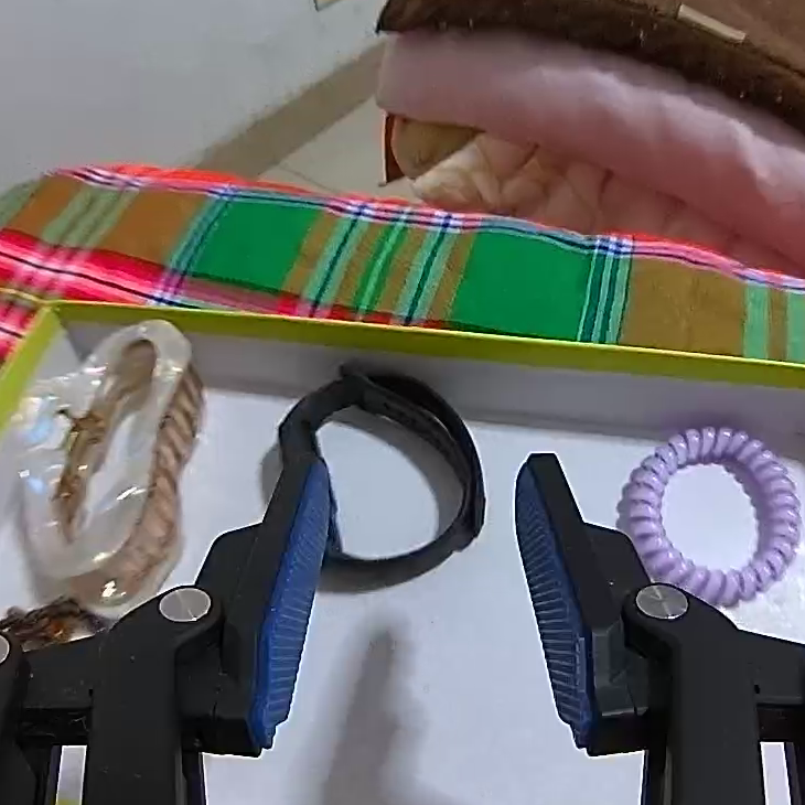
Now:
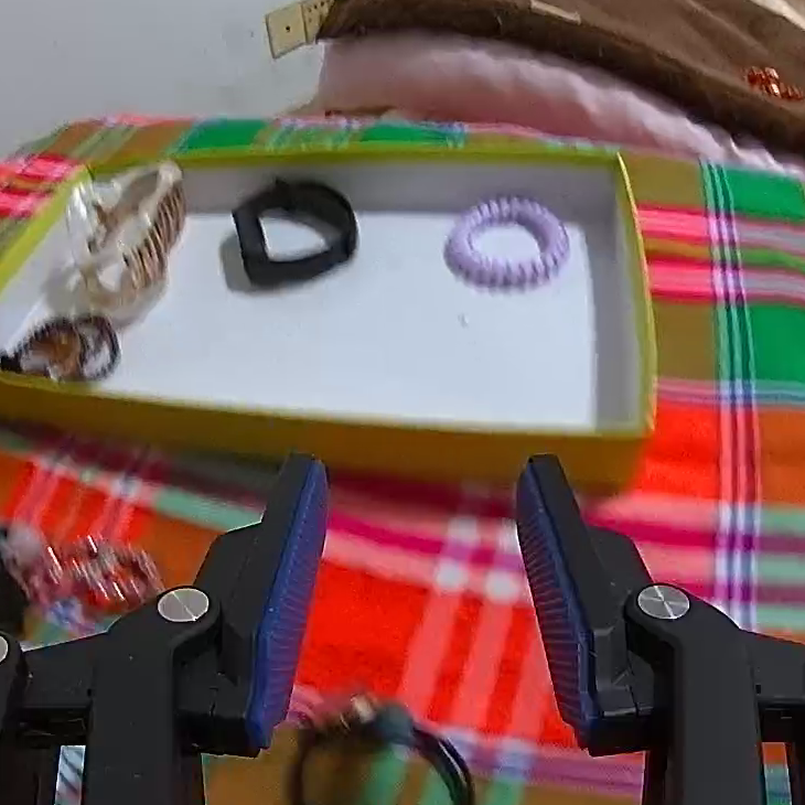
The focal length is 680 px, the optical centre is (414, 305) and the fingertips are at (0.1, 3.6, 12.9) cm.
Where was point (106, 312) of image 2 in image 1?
[93, 607]
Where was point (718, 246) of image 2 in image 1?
out of view
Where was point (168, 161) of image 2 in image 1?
[170, 319]
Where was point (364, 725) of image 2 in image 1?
out of view
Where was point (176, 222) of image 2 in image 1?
[191, 419]
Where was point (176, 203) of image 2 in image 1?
[189, 399]
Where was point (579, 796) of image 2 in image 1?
out of view
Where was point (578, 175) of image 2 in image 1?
out of view
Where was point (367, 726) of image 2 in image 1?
out of view
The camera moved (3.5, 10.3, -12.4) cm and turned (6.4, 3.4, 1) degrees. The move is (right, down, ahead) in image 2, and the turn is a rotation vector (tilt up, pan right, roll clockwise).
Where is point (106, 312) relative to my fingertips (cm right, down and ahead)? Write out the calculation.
Match in image 1: (93, 607)
Lens distortion: too large to triangulate
Depth ≈ 27.7 cm
Right of the camera ≈ -13.6 cm
Down from the camera ≈ 0.3 cm
From the fingertips = (right, down, depth) − fingertips = (-13.6, 0.3, 27.7) − (0.1, 3.6, 12.9) = (-13.7, -3.3, 14.8) cm
Between the fingers? no
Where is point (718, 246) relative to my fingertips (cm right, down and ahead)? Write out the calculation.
Match in image 1: out of view, so can't triangulate
Depth ≈ 28.6 cm
Right of the camera ≈ 13.8 cm
Down from the camera ≈ -2.7 cm
From the fingertips = (right, down, depth) − fingertips = (13.8, -2.7, 28.6) − (0.1, 3.6, 12.9) = (13.7, -6.3, 15.7) cm
Between the fingers? no
